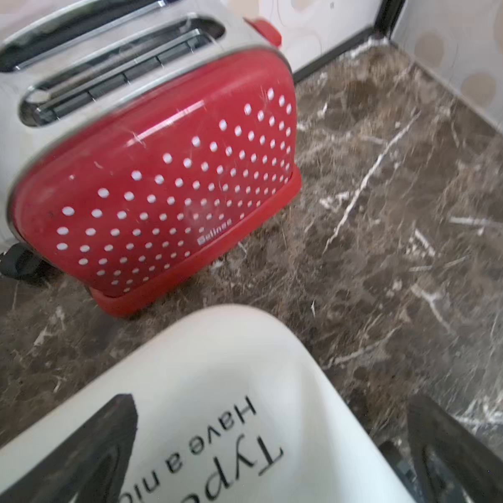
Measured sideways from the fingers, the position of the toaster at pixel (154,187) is 8.7cm left.
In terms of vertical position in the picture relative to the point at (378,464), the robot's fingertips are further up.
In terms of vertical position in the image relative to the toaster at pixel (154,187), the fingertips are further down.
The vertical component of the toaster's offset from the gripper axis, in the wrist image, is 3.2cm up.
